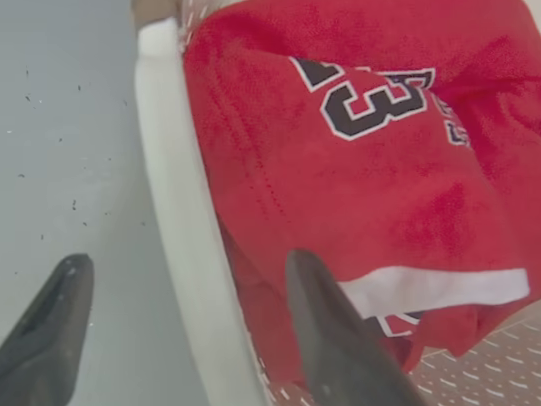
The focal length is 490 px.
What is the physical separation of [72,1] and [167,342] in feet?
0.64

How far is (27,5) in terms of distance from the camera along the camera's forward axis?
26.0 centimetres

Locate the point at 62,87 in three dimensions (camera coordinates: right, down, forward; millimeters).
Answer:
(-115, -64, 263)

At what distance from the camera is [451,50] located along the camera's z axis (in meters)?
0.19

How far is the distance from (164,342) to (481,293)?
0.16m

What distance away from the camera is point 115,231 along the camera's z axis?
0.864ft

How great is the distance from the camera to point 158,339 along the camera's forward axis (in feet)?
0.83

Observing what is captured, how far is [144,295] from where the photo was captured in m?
0.26

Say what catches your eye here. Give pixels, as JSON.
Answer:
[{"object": "red jersey", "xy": [387, 151]}]

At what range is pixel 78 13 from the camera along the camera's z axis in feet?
0.87

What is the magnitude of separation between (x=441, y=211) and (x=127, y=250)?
0.541 feet

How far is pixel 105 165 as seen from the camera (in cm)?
26.5

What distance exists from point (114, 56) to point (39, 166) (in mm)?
74

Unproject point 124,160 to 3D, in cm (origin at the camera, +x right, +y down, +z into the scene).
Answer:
(-8.1, -2.4, 26.7)

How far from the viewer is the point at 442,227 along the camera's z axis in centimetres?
17.1
